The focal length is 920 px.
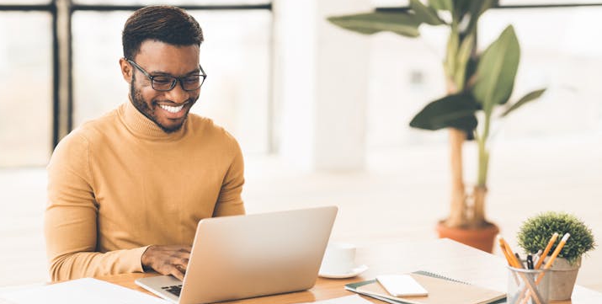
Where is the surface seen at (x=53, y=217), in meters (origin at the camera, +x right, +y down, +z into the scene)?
(-0.59, 0.16, 2.20)

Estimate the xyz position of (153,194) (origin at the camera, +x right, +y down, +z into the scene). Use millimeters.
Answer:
(-373, 109, 2335)

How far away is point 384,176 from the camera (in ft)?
20.4

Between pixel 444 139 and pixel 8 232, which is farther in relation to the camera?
pixel 444 139

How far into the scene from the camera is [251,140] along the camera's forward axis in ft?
22.0

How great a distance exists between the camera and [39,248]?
4418mm

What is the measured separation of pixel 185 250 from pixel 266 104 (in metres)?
4.64

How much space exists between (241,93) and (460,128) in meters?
2.99

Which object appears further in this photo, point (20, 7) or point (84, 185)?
point (20, 7)

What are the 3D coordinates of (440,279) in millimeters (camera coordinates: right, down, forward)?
(321, 292, 2118)

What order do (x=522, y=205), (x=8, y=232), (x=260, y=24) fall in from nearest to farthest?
(x=8, y=232)
(x=522, y=205)
(x=260, y=24)

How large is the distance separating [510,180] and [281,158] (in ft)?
5.29

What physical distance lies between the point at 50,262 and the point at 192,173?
42cm

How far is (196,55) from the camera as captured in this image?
2276mm

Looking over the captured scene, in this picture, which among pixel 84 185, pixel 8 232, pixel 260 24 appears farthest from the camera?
pixel 260 24

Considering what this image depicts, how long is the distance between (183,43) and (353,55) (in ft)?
13.3

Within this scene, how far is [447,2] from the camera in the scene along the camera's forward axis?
3834mm

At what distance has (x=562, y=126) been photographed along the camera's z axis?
792 cm

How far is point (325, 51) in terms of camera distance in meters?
6.17

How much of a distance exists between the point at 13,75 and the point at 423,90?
309cm

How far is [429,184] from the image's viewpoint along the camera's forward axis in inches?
237

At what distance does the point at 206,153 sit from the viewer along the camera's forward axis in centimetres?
242

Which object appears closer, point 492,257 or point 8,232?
point 492,257
